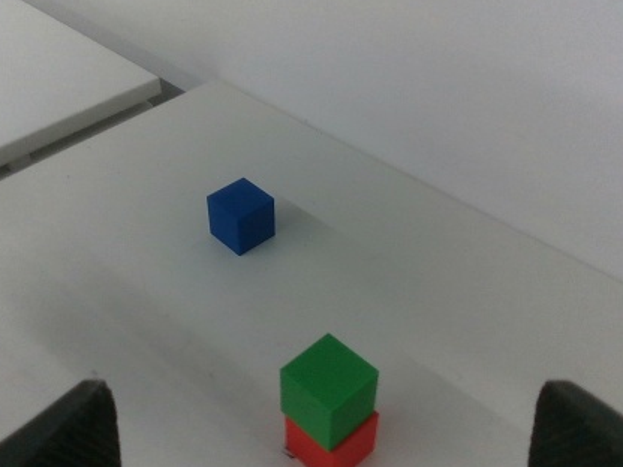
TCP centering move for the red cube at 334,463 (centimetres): right by 3, then down by 23
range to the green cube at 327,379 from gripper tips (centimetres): 34
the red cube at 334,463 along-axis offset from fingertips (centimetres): 30
